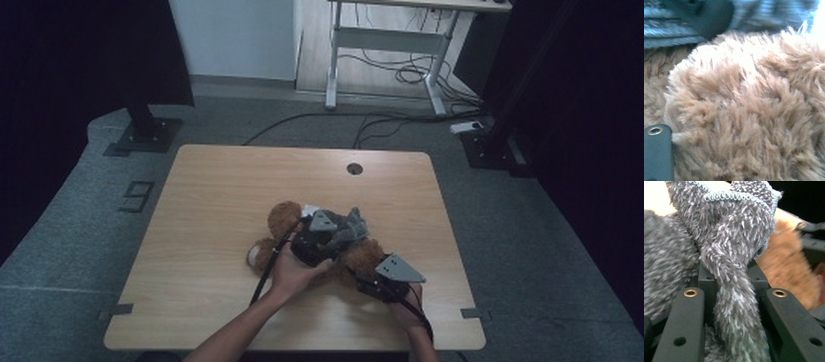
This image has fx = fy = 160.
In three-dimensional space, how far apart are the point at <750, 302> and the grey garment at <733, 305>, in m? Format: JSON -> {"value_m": 0.008}
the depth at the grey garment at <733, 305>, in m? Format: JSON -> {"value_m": 0.071}
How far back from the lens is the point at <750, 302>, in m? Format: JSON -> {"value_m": 0.073}
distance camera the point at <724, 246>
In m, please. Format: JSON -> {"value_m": 0.087}
